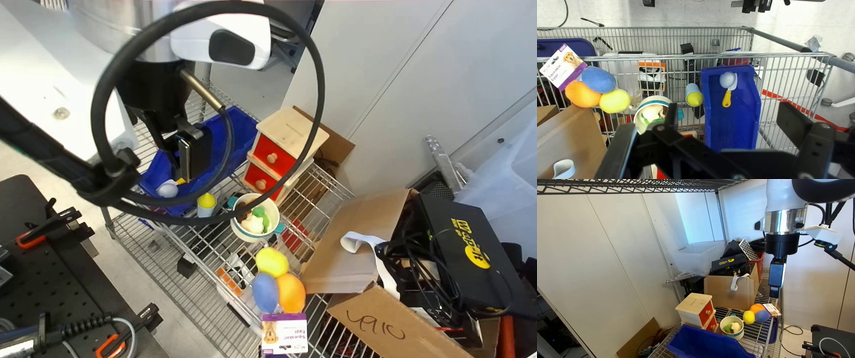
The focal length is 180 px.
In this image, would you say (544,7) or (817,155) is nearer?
(817,155)

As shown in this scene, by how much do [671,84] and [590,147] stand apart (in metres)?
0.79

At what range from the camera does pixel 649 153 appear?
113mm

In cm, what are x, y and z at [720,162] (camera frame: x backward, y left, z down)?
(-7.7, -1.0, 3.0)

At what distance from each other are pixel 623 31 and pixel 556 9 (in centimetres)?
36.1

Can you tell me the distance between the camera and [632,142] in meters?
0.10

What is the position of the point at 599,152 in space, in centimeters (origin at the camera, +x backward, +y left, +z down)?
(-58.5, 30.5, 20.1)

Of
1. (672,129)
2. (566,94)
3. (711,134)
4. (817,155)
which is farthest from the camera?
(711,134)

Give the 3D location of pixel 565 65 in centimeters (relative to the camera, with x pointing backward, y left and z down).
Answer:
(-46.6, 33.0, -6.2)

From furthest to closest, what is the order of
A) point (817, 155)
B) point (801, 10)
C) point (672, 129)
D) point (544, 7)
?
point (801, 10), point (544, 7), point (672, 129), point (817, 155)

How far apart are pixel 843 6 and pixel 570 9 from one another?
5.559 feet

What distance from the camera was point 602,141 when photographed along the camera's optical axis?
593mm

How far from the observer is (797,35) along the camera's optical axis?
1.28 m

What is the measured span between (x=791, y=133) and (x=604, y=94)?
472mm

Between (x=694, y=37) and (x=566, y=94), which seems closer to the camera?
(x=566, y=94)

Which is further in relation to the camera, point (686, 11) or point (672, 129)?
point (686, 11)

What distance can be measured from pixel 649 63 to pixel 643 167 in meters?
0.82

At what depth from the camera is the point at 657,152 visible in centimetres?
11.4

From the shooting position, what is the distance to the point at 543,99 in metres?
0.56

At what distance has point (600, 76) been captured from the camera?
459mm

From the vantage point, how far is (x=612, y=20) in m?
1.09

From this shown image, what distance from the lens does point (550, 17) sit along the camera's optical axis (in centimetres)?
102.8

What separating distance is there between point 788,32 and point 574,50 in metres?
1.27
